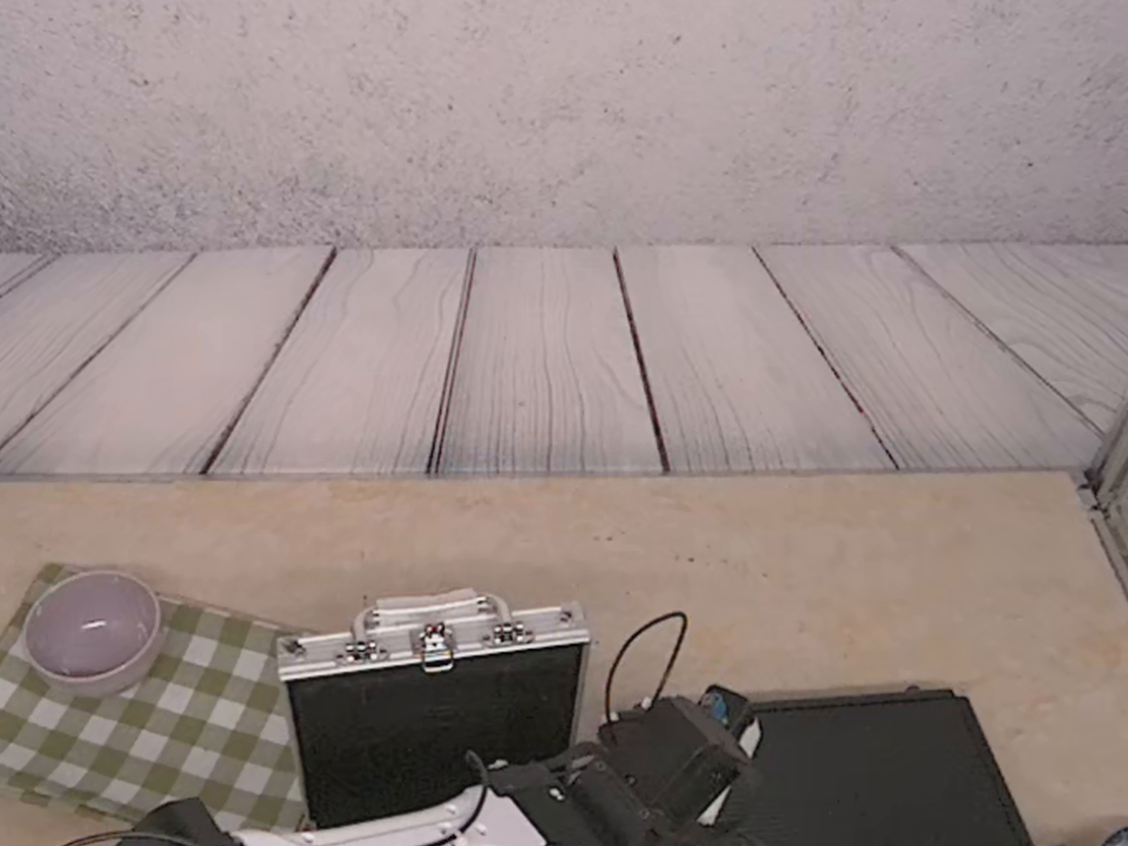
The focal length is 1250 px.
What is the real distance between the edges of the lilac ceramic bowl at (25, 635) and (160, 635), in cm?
12.2
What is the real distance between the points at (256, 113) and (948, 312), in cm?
63.1
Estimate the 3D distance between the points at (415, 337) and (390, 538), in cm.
19.1
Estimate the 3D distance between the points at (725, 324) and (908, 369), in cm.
19.0
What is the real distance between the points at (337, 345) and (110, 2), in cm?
34.5
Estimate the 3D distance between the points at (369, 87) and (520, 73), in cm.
11.7
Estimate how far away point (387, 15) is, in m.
0.93
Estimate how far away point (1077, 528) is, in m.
1.21
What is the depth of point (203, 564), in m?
1.18
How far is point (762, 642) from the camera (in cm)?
111.6
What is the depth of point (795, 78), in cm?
96.3
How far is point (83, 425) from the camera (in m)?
1.23
